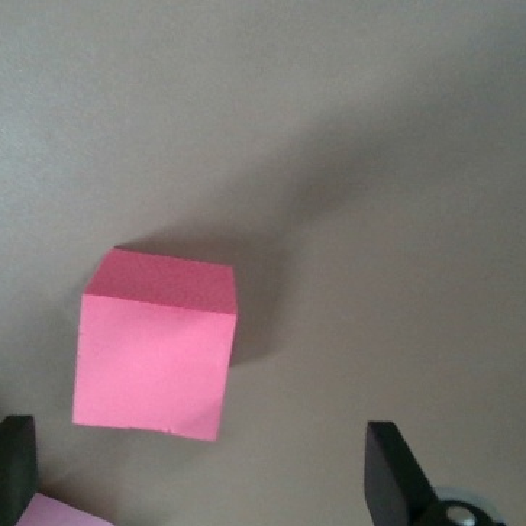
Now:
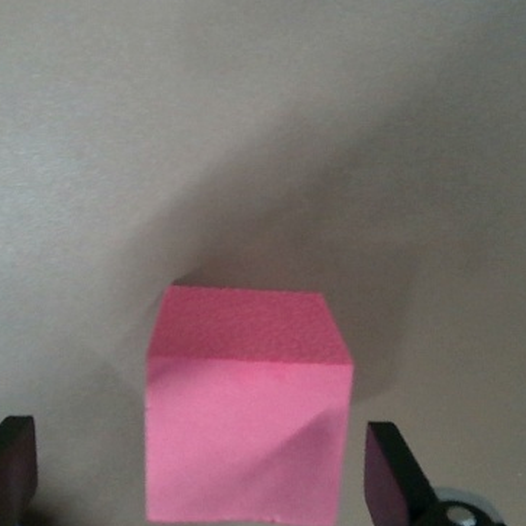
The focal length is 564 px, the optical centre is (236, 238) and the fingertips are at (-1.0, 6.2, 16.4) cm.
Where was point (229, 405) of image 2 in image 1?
[143, 337]
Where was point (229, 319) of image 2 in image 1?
[153, 276]
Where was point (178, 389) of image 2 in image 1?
[105, 321]
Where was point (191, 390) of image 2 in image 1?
[115, 323]
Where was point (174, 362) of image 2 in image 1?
[103, 300]
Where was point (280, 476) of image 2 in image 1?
[176, 396]
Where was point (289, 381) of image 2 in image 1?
[188, 323]
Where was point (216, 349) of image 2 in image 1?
[137, 295]
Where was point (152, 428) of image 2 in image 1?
[83, 349]
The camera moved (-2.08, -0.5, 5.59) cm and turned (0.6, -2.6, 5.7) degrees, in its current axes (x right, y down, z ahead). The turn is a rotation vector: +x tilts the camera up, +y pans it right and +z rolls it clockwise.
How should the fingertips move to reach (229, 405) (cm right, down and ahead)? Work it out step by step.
Match in image 1: (143, 337)
Lens distortion: small
Without the rotation = (143, 337) rotated by (-0.6, 2.6, -5.7) degrees = (179, 350)
Shift in y = 350 - 405 = -55 px
Pixels from centre = 350 - 238 = 112 px
Depth = (focal length · move down - pixels from centre · move ahead) / shift = (564 · (-0.5) - 112 · 5.59) / (-55) = (-282 - 626.08) / (-55) = -908.08 / (-55) = 16.5 cm
Right of the camera = (x - centre x) · depth / focal length = (229 - 236) · 16.5 / 564 = -0.2 cm
Down from the camera = (y - centre y) · depth / focal length = (405 - 238) · 16.5 / 564 = 4.9 cm
Offset = (right, down, depth) - fingertips = (-0.2, 4.9, 16.5) - (-1.0, 6.2, 16.4) = (0.8, -1.3, 0.1) cm
If I closed now, would that point be between the fingertips? maybe
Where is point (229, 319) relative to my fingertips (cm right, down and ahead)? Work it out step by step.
Match in image 1: (153, 276)
Lens distortion: small
Without the rotation = (153, 276) rotated by (-0.6, 2.6, -5.7) degrees = (183, 288)
Shift in x = 183 - 229 = -46 px
Pixels from centre = 183 - 236 = -53 px
Depth = (focal length · move right - pixels from centre · move ahead) / shift = (564 · (-2.08) - (-53) · 5.59) / (-46) = (-1173.12 - (-296.27)) / (-46) = -876.85 / (-46) = 19.1 cm
Right of the camera = (x - centre x) · depth / focal length = (229 - 236) · 19.1 / 564 = -0.2 cm
Down from the camera = (y - centre y) · depth / focal length = (319 - 238) · 19.1 / 564 = 2.7 cm
Offset = (right, down, depth) - fingertips = (-0.2, 2.7, 19.1) - (-1.0, 6.2, 16.4) = (0.8, -3.5, 2.7) cm
If I closed now, would that point be between the fingertips? no
